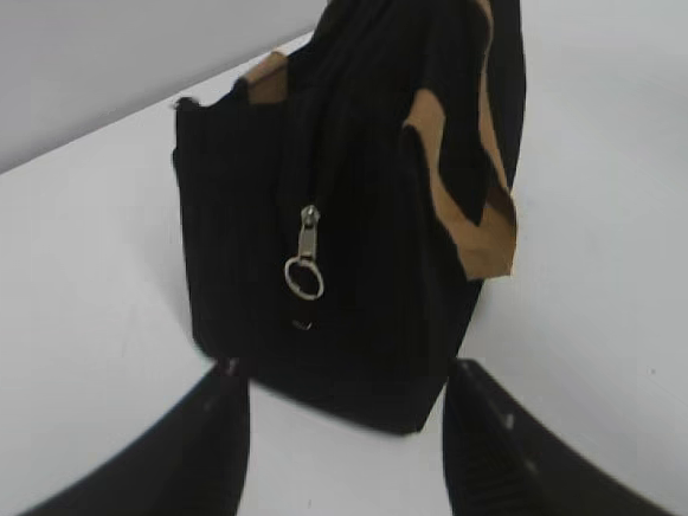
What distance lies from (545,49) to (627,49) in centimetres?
6.7

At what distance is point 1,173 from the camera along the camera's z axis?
481 mm

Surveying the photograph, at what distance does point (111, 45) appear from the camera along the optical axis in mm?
491

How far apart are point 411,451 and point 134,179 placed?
28.7 cm

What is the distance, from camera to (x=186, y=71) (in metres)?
0.552

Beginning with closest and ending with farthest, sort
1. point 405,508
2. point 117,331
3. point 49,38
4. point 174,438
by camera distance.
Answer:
point 174,438, point 405,508, point 117,331, point 49,38

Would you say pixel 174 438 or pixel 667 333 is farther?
pixel 667 333

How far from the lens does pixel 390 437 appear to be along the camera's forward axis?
12.23 inches

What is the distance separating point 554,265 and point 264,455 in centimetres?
20.9

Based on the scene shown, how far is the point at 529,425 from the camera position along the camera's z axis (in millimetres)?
92

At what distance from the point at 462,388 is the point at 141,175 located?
0.394m

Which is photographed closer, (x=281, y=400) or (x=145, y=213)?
(x=281, y=400)

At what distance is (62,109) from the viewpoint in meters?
0.490

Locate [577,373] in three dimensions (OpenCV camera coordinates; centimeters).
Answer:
(12.8, 6.4, 32.5)

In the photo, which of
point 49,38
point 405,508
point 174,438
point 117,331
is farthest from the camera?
point 49,38

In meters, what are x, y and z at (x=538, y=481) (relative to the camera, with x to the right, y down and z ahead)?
(0.025, 0.029, 0.077)

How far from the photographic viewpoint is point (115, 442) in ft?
1.046

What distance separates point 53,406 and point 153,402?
0.189 ft

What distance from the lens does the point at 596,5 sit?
1.789 ft

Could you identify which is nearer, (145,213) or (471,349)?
(471,349)

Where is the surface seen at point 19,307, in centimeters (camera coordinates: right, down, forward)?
(-20.9, 3.2, 37.6)

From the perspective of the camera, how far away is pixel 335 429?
0.315m

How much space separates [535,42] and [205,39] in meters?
0.303
